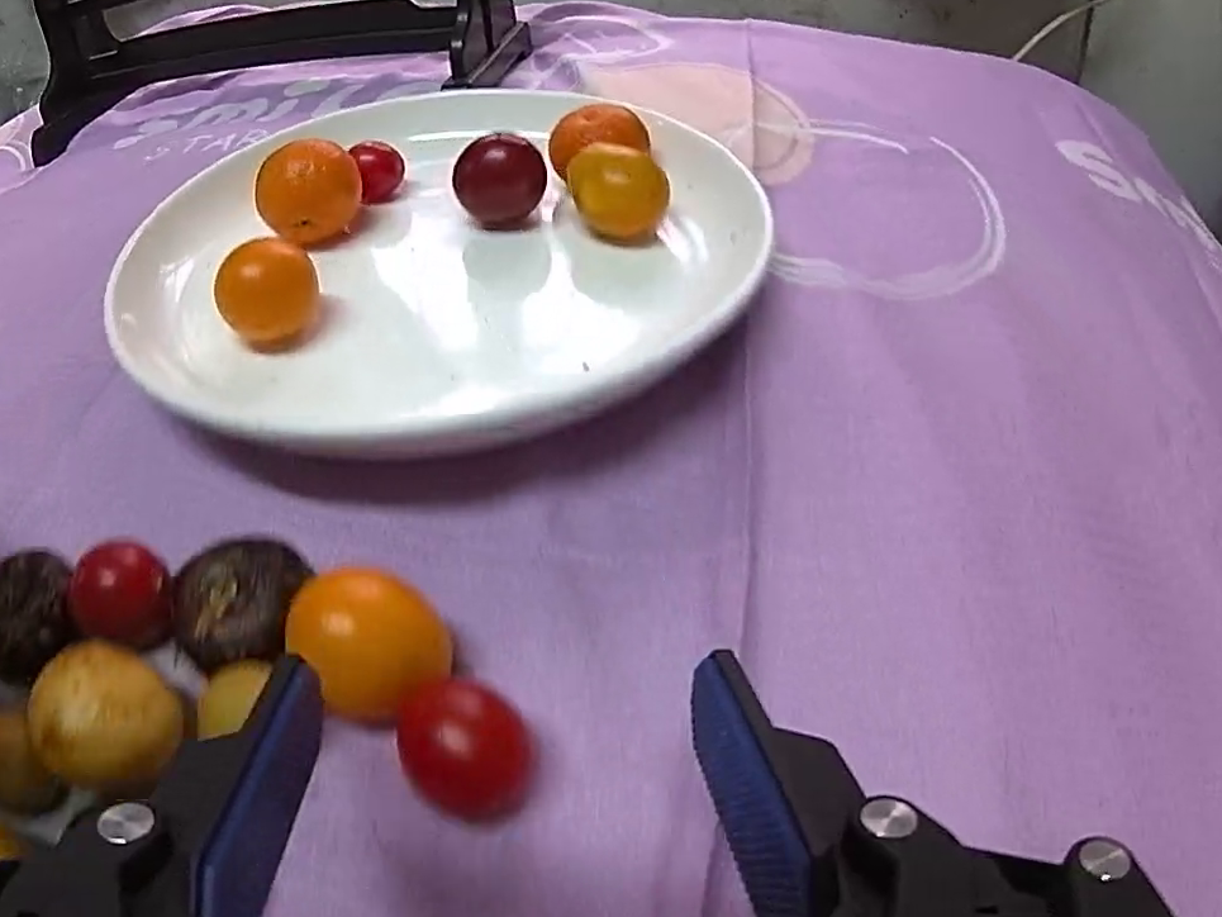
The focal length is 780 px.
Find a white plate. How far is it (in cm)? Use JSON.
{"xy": [455, 332], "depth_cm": 27.0}
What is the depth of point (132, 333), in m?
0.252
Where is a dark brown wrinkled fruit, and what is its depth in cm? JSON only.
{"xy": [18, 625], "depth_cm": 18.2}
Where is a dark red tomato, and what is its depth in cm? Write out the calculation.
Location: (461, 744)
Edge pixels: (398, 749), (533, 749)
Apparent size = 533 - 398 = 135 px
Physical size ≈ 2.8 cm
Distance = focal length × physical size / apparent size = 780 × 2.8 / 135 = 16.2 cm
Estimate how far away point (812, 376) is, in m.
0.237
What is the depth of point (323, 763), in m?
0.172
